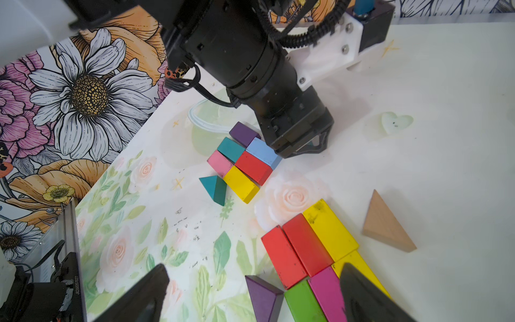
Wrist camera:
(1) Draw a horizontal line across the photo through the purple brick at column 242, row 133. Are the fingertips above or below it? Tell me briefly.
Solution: In the photo, the fingertips are below the purple brick at column 242, row 133.
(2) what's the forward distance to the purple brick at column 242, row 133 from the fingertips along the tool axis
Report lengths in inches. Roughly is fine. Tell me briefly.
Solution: Estimated 10 inches.
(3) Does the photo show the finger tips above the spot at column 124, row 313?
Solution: Yes.
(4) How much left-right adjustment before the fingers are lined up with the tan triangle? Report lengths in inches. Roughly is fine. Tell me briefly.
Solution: Should be 5 inches to the right.
